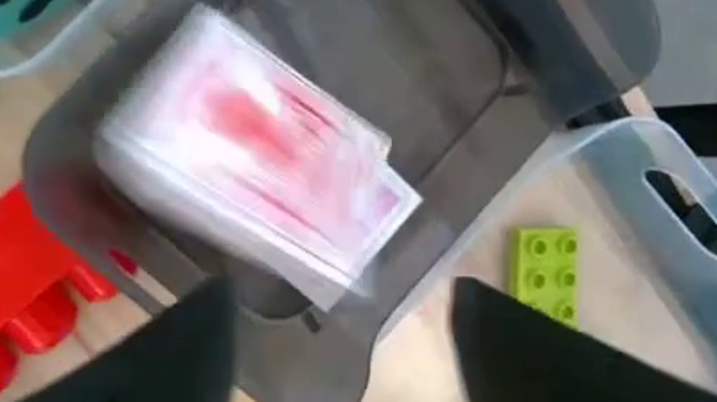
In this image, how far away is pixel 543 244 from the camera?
29.4 centimetres

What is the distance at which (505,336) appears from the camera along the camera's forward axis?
8.6 cm

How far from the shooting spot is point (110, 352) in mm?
70

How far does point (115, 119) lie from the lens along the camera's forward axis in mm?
203

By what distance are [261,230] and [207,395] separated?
0.478ft

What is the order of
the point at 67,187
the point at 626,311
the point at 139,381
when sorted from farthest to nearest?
1. the point at 626,311
2. the point at 67,187
3. the point at 139,381

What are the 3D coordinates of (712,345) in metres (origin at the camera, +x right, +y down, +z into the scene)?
(0.186, 0.076, 0.330)

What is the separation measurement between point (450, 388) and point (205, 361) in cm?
24.5

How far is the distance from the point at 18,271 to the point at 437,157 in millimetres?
189

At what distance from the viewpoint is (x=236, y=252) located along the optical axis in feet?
0.782

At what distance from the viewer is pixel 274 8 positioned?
257mm

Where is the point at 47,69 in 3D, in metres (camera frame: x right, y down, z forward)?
(-0.131, -0.056, 0.232)

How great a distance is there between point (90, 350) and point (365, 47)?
185 mm

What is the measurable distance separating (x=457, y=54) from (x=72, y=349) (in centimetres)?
22.3

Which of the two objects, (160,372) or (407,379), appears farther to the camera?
(407,379)

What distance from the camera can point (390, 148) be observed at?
27.9cm

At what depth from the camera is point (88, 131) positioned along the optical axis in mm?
197

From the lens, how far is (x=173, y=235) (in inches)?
9.69

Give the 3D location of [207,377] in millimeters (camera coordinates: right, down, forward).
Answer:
(-21, 24, 79)

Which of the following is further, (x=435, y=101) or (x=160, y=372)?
(x=435, y=101)

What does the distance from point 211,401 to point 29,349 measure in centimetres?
17.5

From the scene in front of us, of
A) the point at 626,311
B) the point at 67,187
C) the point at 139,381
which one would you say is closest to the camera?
the point at 139,381
